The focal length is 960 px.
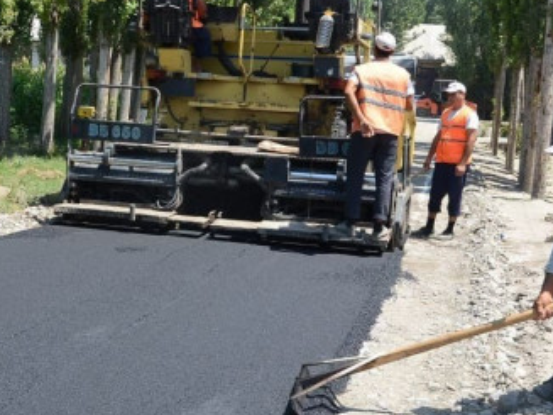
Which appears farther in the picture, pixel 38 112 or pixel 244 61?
pixel 38 112

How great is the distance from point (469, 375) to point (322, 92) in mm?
4075

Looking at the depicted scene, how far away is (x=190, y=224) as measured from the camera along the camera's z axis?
7.82 meters

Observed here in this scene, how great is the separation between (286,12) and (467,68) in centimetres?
1208

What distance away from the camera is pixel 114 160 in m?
7.99

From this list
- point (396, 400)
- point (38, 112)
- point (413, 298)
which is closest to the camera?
point (396, 400)

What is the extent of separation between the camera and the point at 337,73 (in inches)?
330

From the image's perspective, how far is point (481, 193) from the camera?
1420 centimetres

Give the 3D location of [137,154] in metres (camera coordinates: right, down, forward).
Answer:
(-1.19, -0.45, 8.21)

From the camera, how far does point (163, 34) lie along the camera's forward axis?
8382 millimetres

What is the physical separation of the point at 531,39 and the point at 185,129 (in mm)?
7844

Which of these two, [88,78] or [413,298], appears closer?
[413,298]

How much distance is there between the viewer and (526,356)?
527 cm

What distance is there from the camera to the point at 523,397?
14.4 ft

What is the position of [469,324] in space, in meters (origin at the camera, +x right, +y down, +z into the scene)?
(1.15, 0.70, 5.99)

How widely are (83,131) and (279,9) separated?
40.1 feet

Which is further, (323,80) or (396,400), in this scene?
(323,80)

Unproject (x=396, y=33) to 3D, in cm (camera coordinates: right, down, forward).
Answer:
(618, -902, 5010)

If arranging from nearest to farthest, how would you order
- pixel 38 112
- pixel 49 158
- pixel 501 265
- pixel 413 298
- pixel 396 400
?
pixel 396 400
pixel 413 298
pixel 501 265
pixel 49 158
pixel 38 112

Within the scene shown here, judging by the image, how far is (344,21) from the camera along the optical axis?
8.40 m

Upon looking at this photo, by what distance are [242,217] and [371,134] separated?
1.69 meters

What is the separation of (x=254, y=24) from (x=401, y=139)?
1.92 metres

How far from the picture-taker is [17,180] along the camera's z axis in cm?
1101
